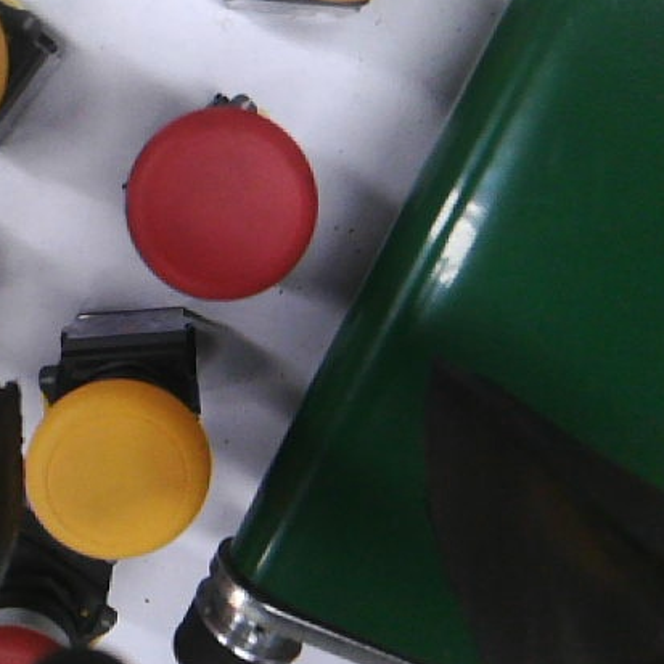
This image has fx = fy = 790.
Operator: The red button @ (222, 204): how wide? Tell me briefly.
Robot: The red button @ (222, 204): about 3.8 centimeters.
Operator: How far is the red button @ (222, 204) from the roller @ (259, 629)? Answer in a sentence.
Robot: The distance is about 9.5 centimeters.
